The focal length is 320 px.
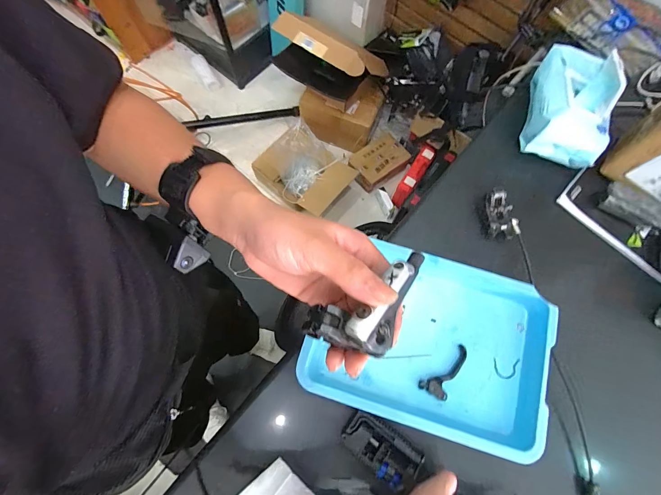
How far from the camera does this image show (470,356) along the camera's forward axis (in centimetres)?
46.1

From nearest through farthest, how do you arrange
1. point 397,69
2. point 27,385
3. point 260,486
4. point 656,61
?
point 27,385
point 260,486
point 656,61
point 397,69

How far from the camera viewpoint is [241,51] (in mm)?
1592

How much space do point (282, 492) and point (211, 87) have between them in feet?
5.975

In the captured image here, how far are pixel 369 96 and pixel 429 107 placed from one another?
0.858 ft

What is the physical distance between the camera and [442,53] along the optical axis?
1247 mm

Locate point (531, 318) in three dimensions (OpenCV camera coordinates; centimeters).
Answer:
(28.9, 10.3, 46.1)

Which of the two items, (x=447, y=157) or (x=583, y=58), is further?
(x=447, y=157)

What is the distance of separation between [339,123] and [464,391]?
47.63 inches

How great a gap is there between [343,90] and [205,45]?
873 mm

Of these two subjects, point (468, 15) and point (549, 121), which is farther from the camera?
point (468, 15)

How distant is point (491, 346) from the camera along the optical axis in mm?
465

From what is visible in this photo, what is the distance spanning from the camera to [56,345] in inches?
8.90

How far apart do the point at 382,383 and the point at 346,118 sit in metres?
1.190

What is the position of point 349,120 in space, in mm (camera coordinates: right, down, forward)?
(82, -544, 1371)

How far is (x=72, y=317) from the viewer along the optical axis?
23.5cm

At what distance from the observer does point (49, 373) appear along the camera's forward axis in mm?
221

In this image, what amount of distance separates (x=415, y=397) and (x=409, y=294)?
0.141 m

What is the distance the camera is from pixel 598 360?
1.446 metres

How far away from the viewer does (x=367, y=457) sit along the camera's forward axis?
0.401 meters

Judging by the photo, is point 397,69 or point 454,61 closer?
point 454,61

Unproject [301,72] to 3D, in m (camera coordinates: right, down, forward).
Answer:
(-0.117, -0.693, 1.262)

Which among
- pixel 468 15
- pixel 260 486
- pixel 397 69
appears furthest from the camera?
pixel 397 69
